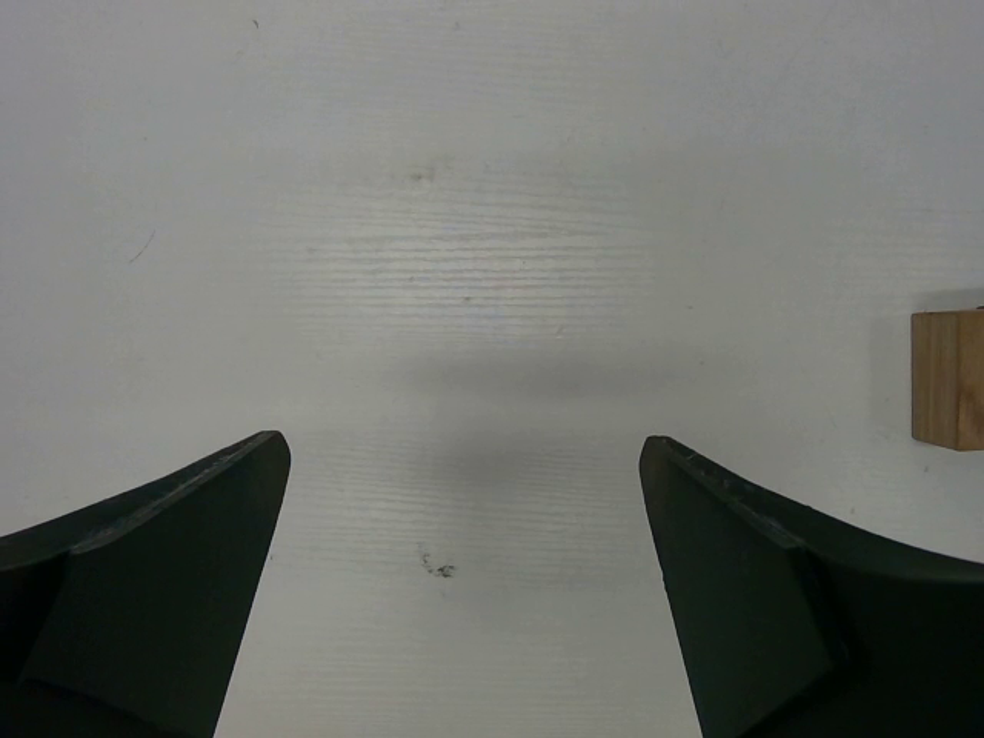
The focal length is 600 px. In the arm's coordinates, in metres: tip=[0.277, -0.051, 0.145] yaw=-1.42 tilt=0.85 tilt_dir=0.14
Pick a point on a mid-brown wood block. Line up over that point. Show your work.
Mid-brown wood block: at (947, 339)
Where the gripper would land: (473, 404)
Gap right in the picture ≈ 0.202 m
Gap up in the picture ≈ 0.031 m
Picture right, in the arm's axes = (cos(yaw), sin(yaw)) = (cos(-1.42), sin(-1.42)) = (0.150, -0.989)
Picture up, in the arm's axes = (-sin(yaw), cos(yaw)) = (0.989, 0.150)
Move = gap right * picture right + gap up * picture up = 0.202 * (0.150, -0.989) + 0.031 * (0.989, 0.150) = (0.061, -0.195) m
Goal = tip + move = (0.277, -0.051) + (0.061, -0.195) = (0.338, -0.246) m
Distance to move = sqrt(0.061^2 + (-0.195)^2) = 0.204 m
Lined up already (within 0.02 m)? 0.204 >= 0.02, so no
